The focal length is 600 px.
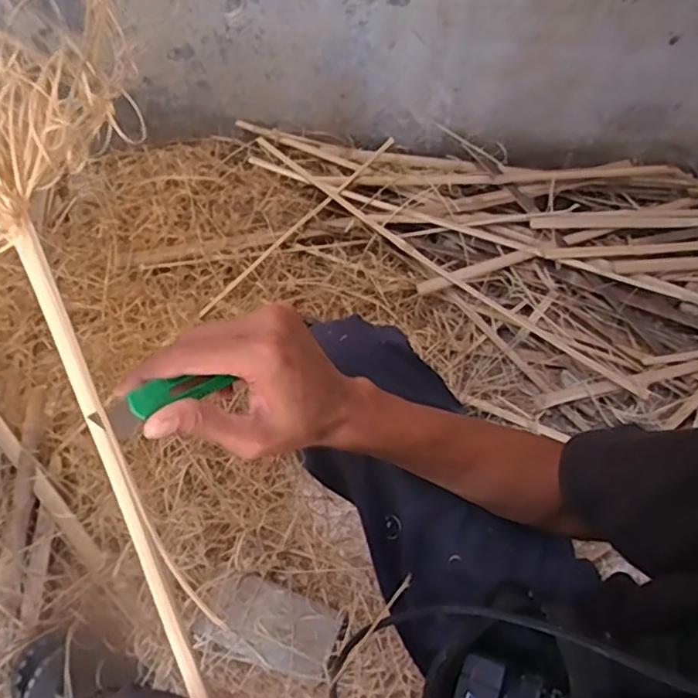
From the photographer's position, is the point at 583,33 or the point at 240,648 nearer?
the point at 240,648

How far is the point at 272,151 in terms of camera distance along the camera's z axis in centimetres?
120.0

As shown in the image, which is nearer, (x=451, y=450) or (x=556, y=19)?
(x=451, y=450)

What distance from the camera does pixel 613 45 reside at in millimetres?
1102

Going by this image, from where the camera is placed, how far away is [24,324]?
43.99 inches

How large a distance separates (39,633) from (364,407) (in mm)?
728

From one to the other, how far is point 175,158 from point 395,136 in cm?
46.4

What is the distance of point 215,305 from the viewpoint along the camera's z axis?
111.2 cm

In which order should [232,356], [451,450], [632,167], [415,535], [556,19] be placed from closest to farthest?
[232,356]
[451,450]
[415,535]
[556,19]
[632,167]

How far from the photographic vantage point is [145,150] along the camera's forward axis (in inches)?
51.69

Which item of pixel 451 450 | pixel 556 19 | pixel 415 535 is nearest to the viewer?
pixel 451 450

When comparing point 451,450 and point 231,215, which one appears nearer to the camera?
point 451,450

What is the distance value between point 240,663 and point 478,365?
0.624 meters

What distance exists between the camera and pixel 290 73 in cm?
115.5

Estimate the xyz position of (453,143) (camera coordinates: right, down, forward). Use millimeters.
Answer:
(215, -424, 1236)

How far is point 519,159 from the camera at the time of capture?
52.47 inches

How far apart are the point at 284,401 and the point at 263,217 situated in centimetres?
86.5

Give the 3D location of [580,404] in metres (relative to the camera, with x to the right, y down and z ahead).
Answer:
(0.406, 0.098, 1.045)

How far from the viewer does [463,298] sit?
3.620 feet

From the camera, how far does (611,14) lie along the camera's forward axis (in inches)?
40.95

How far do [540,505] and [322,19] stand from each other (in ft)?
3.058

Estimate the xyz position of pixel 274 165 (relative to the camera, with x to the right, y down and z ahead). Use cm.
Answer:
(-14.9, -36.7, 119.7)

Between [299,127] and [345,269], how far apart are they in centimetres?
34.7
